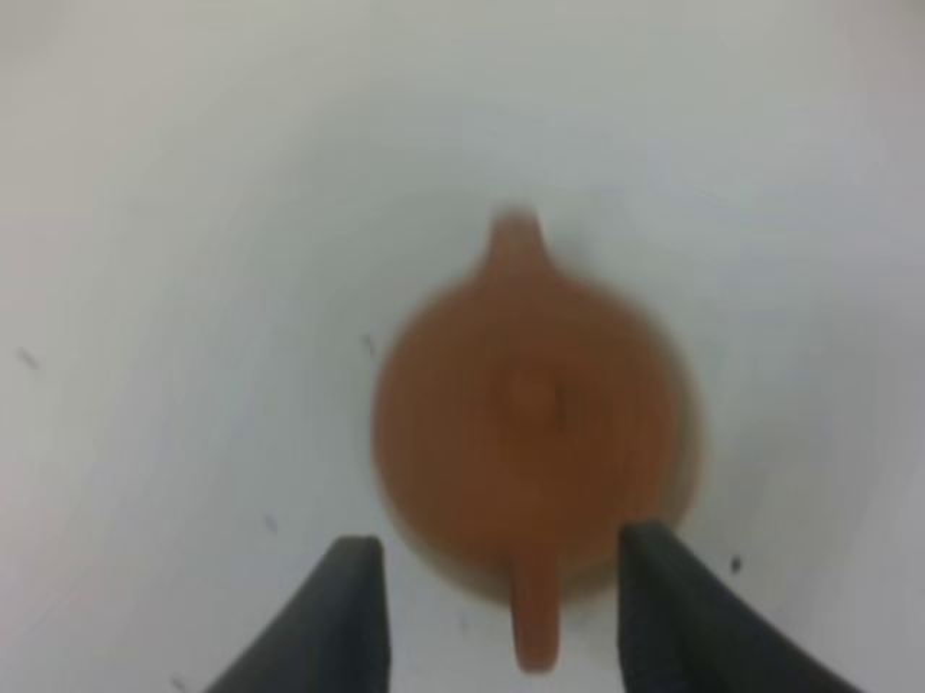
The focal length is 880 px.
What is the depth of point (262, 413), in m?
0.290
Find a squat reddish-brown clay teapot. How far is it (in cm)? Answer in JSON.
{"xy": [525, 436], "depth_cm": 27.1}
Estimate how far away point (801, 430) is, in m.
0.279
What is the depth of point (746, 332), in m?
0.286
